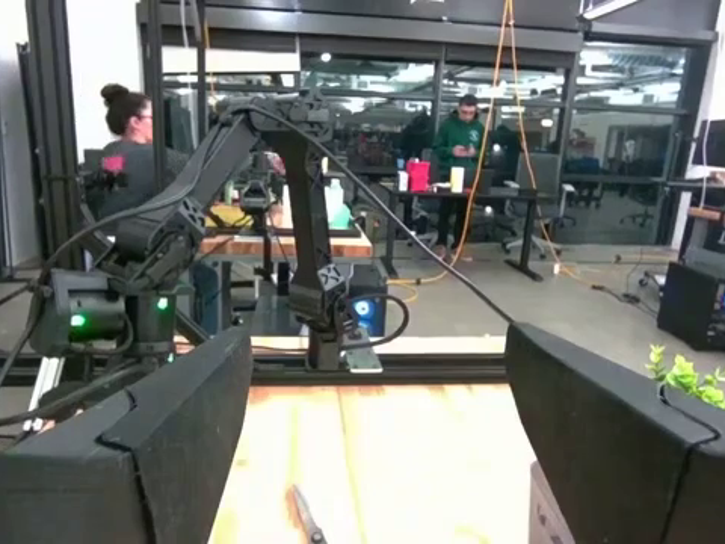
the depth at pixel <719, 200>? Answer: Roughly 348.9 centimeters
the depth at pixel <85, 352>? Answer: Roughly 44.4 centimeters
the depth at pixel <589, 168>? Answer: Roughly 481.9 centimeters
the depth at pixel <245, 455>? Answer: Roughly 56.6 centimeters
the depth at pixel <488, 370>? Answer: Roughly 79.2 centimeters
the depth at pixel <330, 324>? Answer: Roughly 71.5 centimeters
